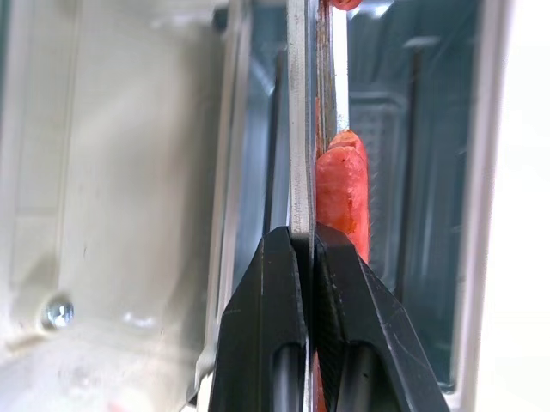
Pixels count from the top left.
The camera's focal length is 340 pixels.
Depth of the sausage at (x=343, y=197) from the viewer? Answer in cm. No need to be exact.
10 cm or so.
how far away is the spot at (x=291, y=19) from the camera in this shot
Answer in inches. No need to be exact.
Depth: 3 in.
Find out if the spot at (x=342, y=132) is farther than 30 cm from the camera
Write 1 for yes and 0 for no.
0
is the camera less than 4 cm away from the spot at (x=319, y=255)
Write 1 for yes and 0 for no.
0
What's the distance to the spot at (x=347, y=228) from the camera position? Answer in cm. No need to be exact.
It's 10 cm away.
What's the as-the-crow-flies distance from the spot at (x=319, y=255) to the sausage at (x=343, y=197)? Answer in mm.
About 33 mm apart.
